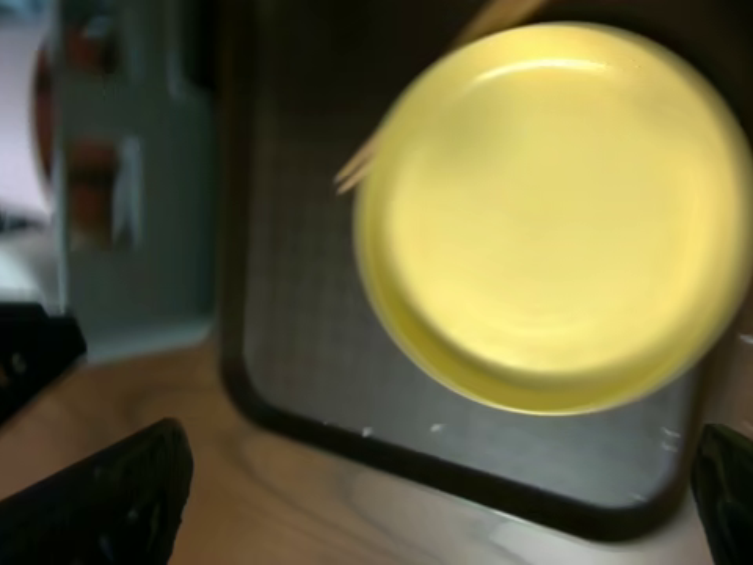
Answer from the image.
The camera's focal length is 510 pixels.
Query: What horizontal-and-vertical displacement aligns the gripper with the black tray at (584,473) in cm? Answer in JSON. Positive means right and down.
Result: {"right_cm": 7.8, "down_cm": 13.3}
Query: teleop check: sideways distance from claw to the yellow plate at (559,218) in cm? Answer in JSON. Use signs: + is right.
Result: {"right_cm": 6.1}
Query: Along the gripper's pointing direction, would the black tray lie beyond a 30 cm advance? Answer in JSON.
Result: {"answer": false}
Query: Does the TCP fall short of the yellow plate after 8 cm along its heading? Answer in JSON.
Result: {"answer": true}
